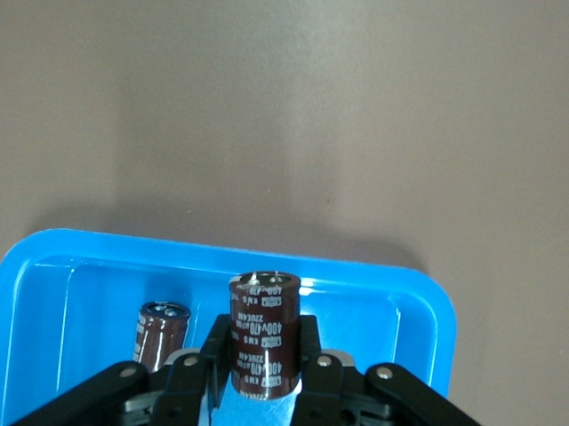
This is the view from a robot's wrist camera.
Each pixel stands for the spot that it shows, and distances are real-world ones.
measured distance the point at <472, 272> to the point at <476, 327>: 3.8 cm.
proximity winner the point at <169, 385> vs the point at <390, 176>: The point at <169, 385>.
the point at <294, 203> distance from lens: 22.5 cm.
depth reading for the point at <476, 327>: 23.5 cm.
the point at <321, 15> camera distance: 22.1 cm.
